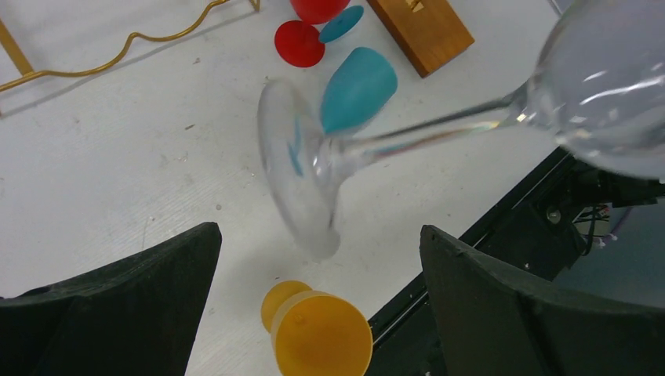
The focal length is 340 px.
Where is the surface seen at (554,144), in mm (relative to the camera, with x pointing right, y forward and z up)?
(407, 612, 87)

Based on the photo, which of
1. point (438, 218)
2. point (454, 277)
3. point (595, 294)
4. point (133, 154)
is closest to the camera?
point (454, 277)

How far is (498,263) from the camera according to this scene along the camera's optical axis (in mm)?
95

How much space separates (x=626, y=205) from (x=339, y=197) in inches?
16.89

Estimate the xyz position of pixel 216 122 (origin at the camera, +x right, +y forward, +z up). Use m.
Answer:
(-0.149, 0.445, 0.092)

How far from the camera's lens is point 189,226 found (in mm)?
416

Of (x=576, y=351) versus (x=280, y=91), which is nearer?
(x=576, y=351)

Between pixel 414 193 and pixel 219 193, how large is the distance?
0.280 metres

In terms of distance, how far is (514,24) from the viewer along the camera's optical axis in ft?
2.066

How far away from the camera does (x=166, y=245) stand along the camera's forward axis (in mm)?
110

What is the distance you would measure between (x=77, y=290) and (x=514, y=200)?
2.014 feet

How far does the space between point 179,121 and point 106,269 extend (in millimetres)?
382

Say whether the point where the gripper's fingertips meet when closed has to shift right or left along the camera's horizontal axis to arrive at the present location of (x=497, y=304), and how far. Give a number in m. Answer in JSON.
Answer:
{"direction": "right", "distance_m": 0.045}

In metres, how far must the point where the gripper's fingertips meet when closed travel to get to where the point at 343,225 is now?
0.326

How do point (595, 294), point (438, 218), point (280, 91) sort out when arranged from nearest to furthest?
point (280, 91)
point (438, 218)
point (595, 294)

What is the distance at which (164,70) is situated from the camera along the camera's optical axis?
436 millimetres

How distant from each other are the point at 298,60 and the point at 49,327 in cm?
48.0

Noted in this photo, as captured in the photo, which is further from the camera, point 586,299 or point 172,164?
point 172,164

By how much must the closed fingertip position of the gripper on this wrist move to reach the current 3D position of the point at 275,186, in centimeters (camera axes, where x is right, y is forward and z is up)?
(-6.7, 29.8, 2.5)

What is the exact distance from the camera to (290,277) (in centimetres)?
44.1

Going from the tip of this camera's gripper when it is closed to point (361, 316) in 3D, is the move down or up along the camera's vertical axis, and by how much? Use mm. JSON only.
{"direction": "down", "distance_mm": 89}

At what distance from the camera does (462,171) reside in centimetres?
54.4

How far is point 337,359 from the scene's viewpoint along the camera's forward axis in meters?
0.277

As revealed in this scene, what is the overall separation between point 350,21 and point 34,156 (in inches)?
17.02

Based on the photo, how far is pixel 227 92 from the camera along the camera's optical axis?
0.455 m

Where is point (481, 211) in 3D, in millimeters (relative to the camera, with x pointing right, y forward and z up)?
(242, 543, -31)
